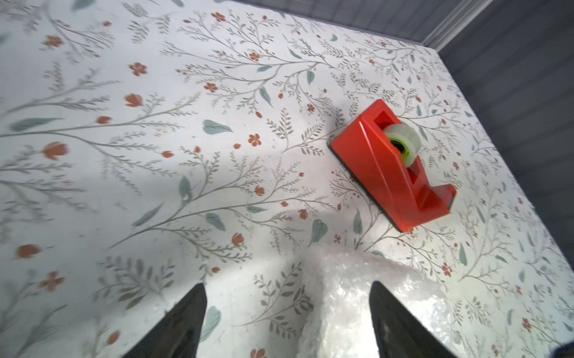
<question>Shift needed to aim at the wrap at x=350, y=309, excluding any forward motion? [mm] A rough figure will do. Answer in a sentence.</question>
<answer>Move the gripper 47 millimeters right and 59 millimeters down.</answer>
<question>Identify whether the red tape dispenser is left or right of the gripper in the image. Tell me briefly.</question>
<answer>My answer: right.</answer>
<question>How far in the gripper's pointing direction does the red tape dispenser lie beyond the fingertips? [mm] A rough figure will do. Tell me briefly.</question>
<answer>Approximately 160 millimeters.</answer>
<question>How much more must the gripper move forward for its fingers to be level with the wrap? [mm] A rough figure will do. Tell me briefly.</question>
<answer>Looks like 28 millimeters.</answer>
